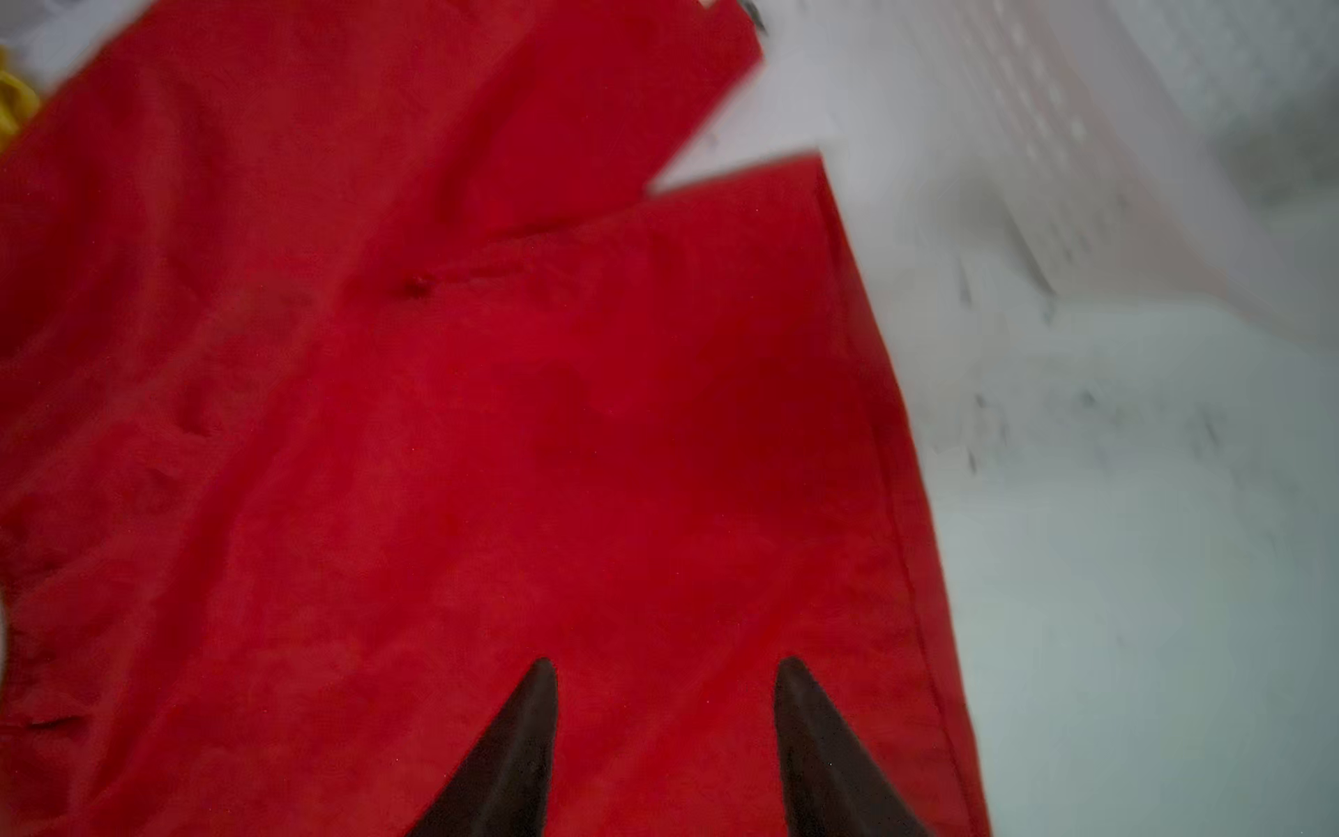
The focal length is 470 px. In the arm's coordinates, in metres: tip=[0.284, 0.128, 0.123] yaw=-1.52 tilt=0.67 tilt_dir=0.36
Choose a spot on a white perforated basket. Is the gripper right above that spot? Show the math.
White perforated basket: at (1146, 190)
Spot straight below the gripper: (722, 584)
Gap right in the picture ≈ 0.101 m
Gap up in the picture ≈ 0.093 m
Picture right, in the arm's axes = (cos(yaw), sin(yaw)) = (cos(-1.52), sin(-1.52)) = (0.051, -0.999)
Picture up, in the arm's axes = (-sin(yaw), cos(yaw)) = (0.999, 0.051)
Move = gap right × picture right + gap up × picture up = 0.101 × (0.051, -0.999) + 0.093 × (0.999, 0.051) = (0.098, -0.096) m
Target = tip + move = (0.284, 0.128) + (0.098, -0.096) = (0.382, 0.032) m
Distance to move = √(0.098² + (-0.096)²) = 0.137 m
Lined up (within 0.02 m)? 0.137 ≥ 0.02, so no
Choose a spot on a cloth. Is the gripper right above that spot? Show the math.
Cloth: at (429, 411)
Spot straight below the gripper: (722, 584)
Gap right in the picture ≈ -0.132 m
Gap up in the picture ≈ 0.071 m
Picture right, in the arm's axes = (cos(yaw), sin(yaw)) = (cos(-1.52), sin(-1.52)) = (0.051, -0.999)
Picture up, in the arm's axes = (-sin(yaw), cos(yaw)) = (0.999, 0.051)
Move = gap right × picture right + gap up × picture up = -0.132 × (0.051, -0.999) + 0.071 × (0.999, 0.051) = (0.064, 0.135) m
Target = tip + move = (0.284, 0.128) + (0.064, 0.135) = (0.348, 0.263) m
Distance to move = √(0.064² + 0.135²) = 0.149 m
Lined up (within 0.02 m)? 0.149 ≥ 0.02, so no
